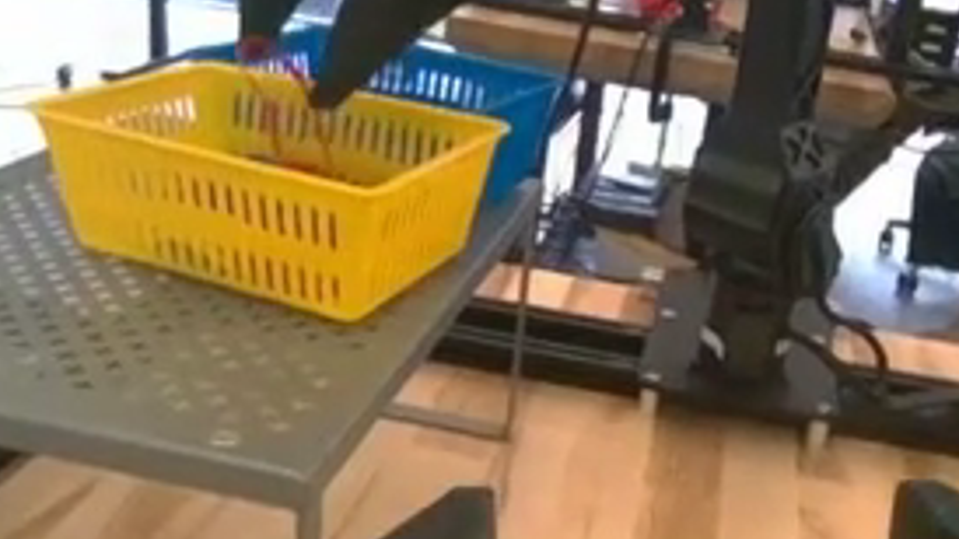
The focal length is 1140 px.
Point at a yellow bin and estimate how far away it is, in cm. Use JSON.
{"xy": [183, 204], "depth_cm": 41.3}
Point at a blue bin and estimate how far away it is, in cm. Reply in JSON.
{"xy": [439, 78], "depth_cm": 55.4}
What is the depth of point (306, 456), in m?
0.33
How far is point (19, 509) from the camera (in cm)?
53.6
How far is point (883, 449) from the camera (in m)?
0.71
